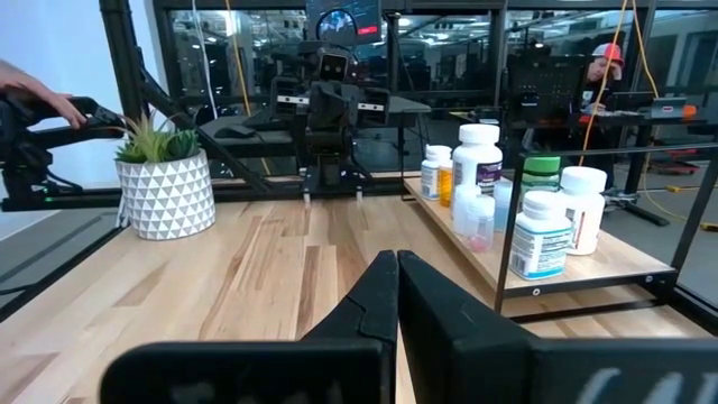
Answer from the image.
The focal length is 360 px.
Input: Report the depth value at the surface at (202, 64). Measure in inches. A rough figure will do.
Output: approx. 128 inches
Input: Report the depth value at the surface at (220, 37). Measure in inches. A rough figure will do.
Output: approx. 124 inches
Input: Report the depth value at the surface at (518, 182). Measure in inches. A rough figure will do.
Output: approx. 12 inches
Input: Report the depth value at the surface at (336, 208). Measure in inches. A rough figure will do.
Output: approx. 27 inches
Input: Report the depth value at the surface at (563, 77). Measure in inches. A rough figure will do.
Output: approx. 90 inches
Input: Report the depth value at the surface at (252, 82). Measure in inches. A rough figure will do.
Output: approx. 129 inches
